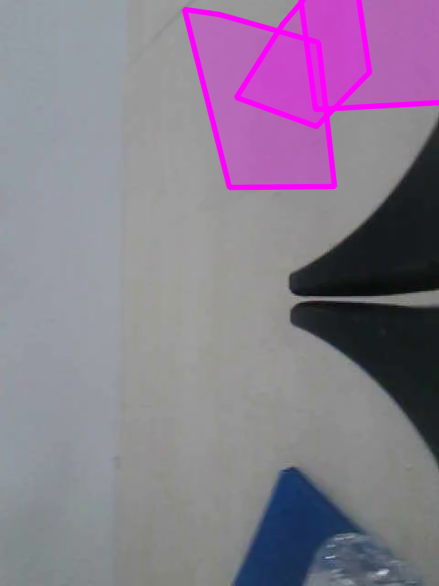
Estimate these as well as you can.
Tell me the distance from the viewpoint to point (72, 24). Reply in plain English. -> From the viewpoint of this photo, point (72, 24) is 639 millimetres away.
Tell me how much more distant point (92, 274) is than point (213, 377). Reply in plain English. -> Along the optical axis, point (92, 274) is offset behind point (213, 377) by 148 millimetres.
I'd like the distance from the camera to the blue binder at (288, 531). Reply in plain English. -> The estimated depth of the blue binder at (288, 531) from the camera is 373 millimetres.
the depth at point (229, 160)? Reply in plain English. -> Seen from the camera, point (229, 160) lies at a depth of 486 millimetres.
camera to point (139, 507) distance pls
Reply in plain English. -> The distance between the lens and point (139, 507) is 663 millimetres.
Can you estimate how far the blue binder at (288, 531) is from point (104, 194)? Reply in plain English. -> The real-world distance between point (104, 194) and the blue binder at (288, 531) is approximately 493 millimetres.
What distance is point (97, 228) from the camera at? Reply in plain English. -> The range from the camera to point (97, 228) is 654 millimetres.
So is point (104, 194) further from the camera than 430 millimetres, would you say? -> Yes.
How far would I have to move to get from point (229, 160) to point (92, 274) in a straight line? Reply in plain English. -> The direct distance between point (229, 160) and point (92, 274) works out to 273 millimetres.
